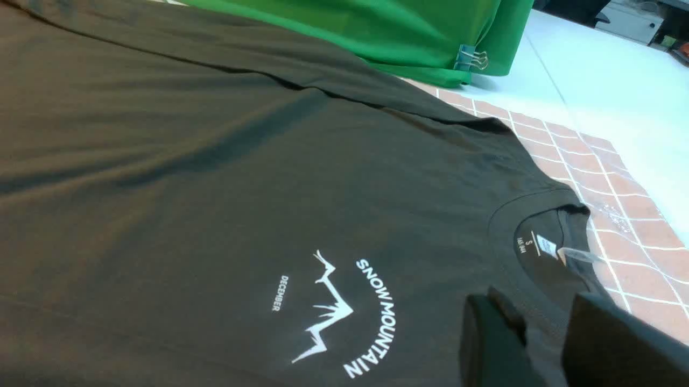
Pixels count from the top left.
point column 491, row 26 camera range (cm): 62.8
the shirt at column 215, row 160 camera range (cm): 38.4
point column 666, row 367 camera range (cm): 8.3
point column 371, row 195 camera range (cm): 40.7
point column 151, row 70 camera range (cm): 47.1
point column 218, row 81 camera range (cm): 49.1
